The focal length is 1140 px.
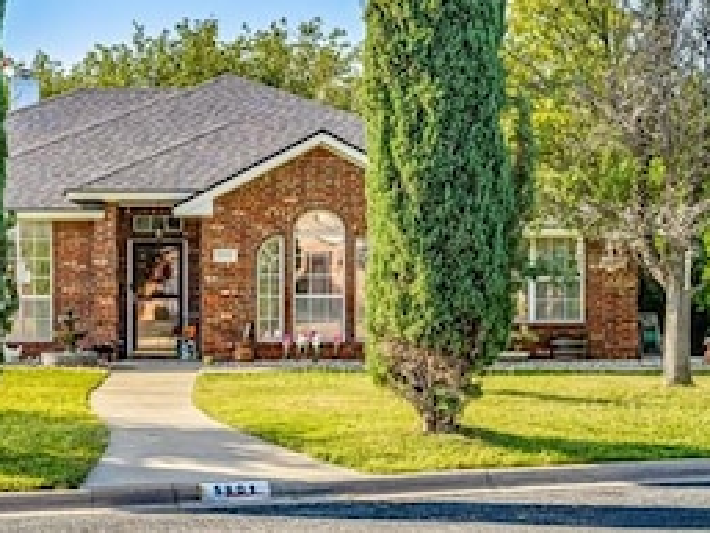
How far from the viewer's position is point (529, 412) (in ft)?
43.8

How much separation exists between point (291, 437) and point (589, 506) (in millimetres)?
3601

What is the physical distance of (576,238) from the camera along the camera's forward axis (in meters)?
22.1

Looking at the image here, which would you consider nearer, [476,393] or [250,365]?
[476,393]

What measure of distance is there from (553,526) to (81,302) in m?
15.1

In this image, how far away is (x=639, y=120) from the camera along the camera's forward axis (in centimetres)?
1683

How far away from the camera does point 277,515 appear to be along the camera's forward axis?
26.3 feet

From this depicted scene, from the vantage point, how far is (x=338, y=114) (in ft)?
83.3

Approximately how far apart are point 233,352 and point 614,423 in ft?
30.3

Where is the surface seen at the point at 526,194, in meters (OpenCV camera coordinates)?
(1.70, -0.72, 11.92)

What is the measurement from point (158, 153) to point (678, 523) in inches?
662

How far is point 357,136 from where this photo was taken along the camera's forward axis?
22.6 meters

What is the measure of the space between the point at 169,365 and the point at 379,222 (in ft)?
31.9

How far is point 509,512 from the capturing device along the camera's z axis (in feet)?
26.9

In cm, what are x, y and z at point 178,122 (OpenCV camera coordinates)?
(-397, -322, 2525)

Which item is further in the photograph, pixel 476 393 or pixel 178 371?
pixel 178 371

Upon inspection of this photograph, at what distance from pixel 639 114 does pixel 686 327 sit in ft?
10.9

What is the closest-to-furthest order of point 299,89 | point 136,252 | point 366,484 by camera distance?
point 366,484
point 136,252
point 299,89

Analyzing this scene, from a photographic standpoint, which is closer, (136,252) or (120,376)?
(120,376)

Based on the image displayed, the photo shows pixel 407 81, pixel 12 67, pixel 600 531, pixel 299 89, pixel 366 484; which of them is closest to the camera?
pixel 600 531

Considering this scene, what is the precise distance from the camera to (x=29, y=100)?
90.3 ft

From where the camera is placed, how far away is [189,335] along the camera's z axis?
21.5 metres

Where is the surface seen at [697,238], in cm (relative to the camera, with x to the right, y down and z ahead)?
(514, -41, 1824)
